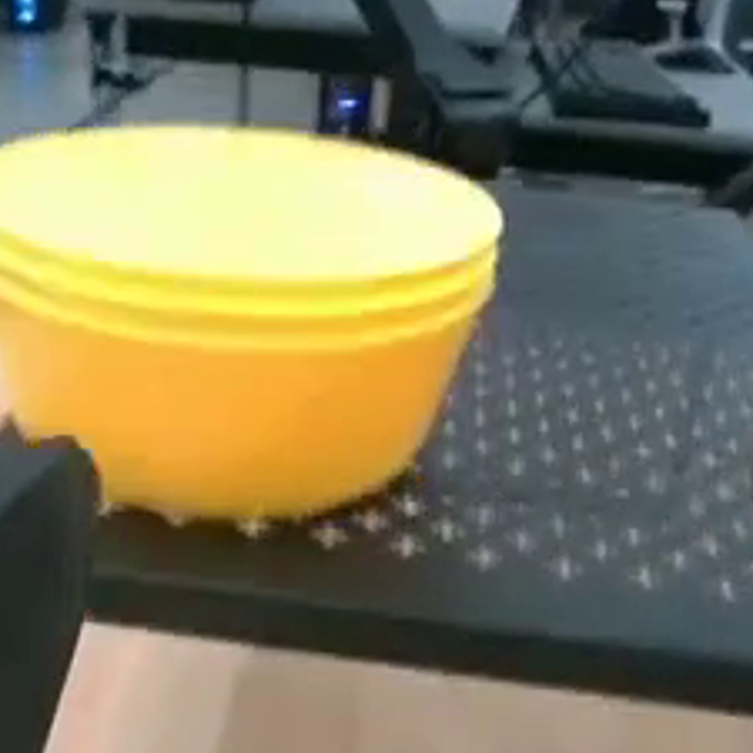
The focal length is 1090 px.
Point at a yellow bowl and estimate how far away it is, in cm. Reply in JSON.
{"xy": [235, 426], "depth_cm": 21.4}
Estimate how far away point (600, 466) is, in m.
0.262
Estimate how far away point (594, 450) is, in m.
0.271
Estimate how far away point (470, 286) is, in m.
0.226
